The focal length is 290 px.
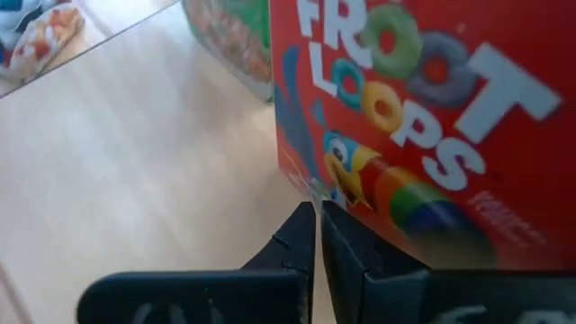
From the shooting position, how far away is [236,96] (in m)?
0.163

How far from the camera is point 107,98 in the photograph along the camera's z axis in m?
0.162

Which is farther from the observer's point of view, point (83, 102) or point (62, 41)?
point (62, 41)

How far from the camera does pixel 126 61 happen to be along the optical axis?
0.172 m

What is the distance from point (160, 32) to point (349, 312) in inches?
7.39

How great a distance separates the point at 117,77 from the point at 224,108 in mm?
67

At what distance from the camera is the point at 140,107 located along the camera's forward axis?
0.160m

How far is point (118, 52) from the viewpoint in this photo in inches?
6.85

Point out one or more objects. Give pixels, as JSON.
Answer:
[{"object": "red box", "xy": [424, 108]}]

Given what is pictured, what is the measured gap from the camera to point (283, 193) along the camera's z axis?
14.2 cm

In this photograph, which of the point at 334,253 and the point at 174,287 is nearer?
the point at 174,287

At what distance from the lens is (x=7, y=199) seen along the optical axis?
138 mm

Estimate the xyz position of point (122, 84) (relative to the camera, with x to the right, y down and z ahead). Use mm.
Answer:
(-98, -45, 166)

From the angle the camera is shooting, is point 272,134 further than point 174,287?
Yes

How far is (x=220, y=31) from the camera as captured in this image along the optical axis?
0.140 metres

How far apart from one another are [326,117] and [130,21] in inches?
9.43

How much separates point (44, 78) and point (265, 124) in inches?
5.15

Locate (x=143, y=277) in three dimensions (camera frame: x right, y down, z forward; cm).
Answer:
(-1.8, 1.4, 3.5)
